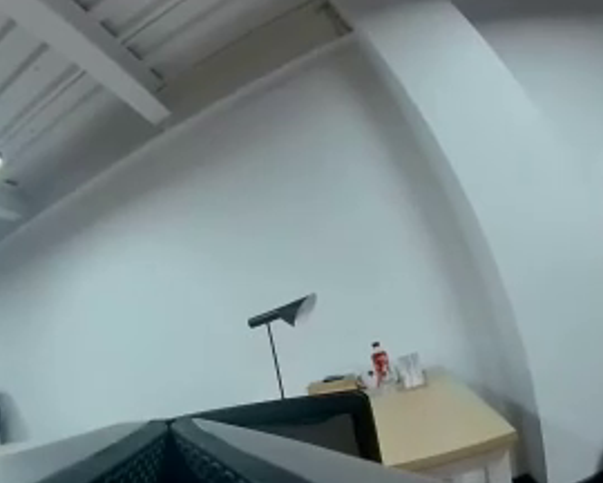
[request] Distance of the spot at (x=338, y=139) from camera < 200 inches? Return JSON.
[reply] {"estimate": true}
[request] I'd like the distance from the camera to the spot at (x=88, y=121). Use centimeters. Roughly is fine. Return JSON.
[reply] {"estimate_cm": 228}
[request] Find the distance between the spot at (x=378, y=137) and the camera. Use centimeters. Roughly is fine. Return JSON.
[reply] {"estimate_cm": 203}
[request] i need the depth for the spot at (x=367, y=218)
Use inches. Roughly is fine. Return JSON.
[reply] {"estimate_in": 77}
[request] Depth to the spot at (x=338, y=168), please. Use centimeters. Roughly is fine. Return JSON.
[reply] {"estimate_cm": 204}
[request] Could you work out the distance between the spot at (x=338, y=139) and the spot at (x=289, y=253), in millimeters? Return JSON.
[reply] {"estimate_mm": 741}
